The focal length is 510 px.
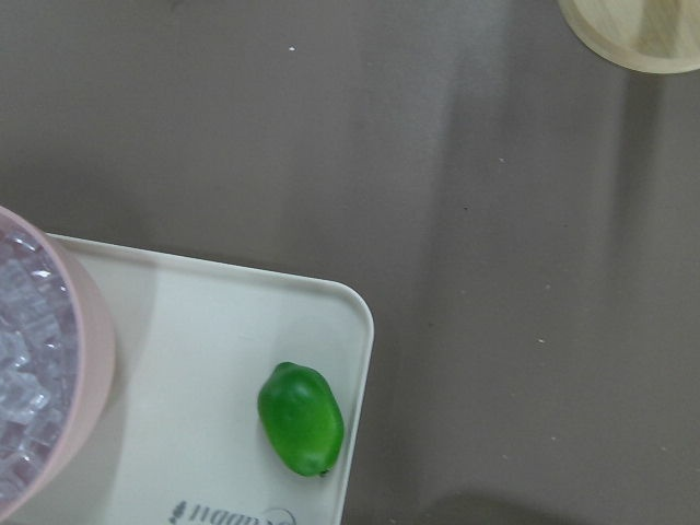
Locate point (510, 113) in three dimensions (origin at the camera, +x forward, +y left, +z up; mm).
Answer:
(365, -115, 107)

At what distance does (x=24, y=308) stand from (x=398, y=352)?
0.242 meters

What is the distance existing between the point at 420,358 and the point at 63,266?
0.227m

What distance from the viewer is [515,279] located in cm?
35.0

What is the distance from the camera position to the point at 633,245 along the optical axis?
1.131 feet

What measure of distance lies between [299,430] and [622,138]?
296 mm

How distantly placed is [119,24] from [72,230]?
17.0 cm

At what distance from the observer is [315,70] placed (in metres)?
0.384

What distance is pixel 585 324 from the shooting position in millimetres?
341

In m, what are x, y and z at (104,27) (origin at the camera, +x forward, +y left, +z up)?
(0.407, 0.199, 0.188)

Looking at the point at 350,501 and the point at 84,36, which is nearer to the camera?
the point at 350,501

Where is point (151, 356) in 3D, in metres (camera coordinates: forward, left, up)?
(0.366, 0.144, -0.069)

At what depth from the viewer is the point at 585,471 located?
0.329 metres

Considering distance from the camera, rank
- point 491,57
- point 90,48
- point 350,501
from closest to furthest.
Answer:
point 350,501, point 491,57, point 90,48

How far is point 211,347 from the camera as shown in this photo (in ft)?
1.189

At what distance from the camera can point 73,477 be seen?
360 mm

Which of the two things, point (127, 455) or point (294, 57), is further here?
point (294, 57)

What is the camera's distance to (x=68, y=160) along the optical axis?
395 millimetres

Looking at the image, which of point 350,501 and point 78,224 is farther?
point 78,224

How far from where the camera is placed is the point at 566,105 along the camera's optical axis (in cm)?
36.2

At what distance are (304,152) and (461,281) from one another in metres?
0.148

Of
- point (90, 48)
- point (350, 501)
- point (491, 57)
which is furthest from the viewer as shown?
point (90, 48)

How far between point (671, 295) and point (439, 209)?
0.540 feet
